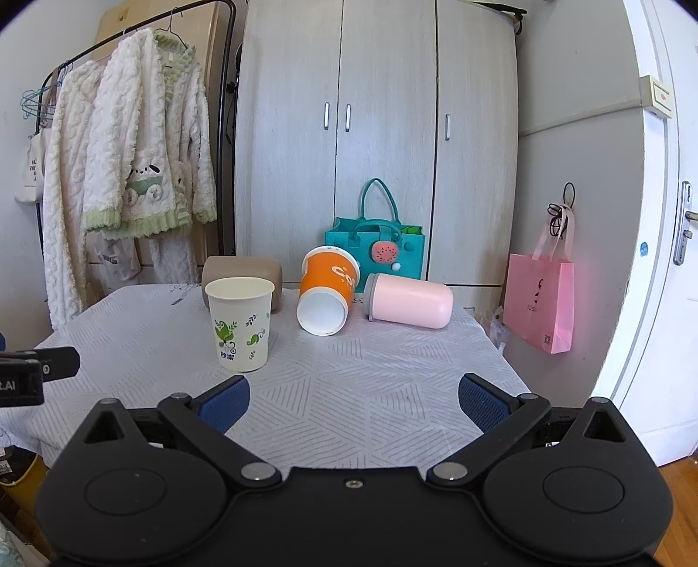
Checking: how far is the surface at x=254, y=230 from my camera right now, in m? roughly 1.099 meters
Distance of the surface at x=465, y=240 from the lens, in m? roughly 1.181 meters
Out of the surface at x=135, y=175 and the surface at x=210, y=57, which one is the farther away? the surface at x=210, y=57
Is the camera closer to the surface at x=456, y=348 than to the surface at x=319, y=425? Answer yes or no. no
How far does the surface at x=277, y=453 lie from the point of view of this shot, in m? roughly 0.211 meters
